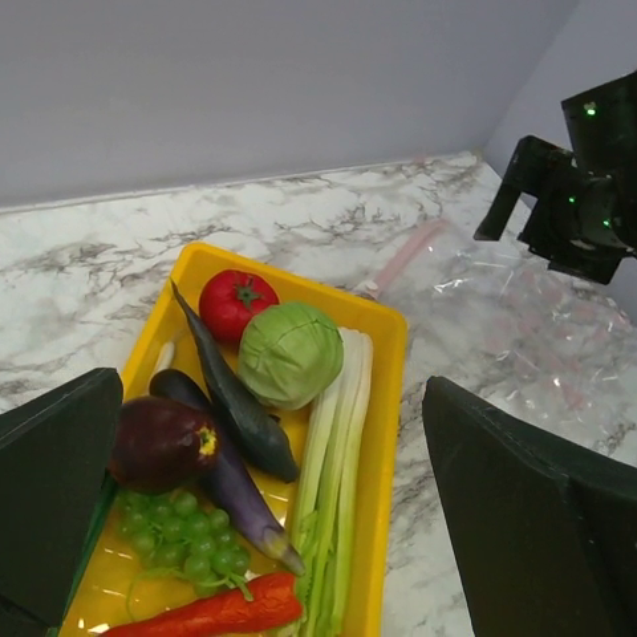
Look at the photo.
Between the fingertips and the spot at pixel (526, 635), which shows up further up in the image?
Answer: the fingertips
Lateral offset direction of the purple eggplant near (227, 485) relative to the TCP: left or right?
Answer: left
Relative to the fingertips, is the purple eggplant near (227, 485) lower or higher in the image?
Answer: lower
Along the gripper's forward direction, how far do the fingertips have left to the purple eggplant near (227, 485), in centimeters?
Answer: about 8.9 centimeters
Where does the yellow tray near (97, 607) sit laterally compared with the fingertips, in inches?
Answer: left by 5.3 inches
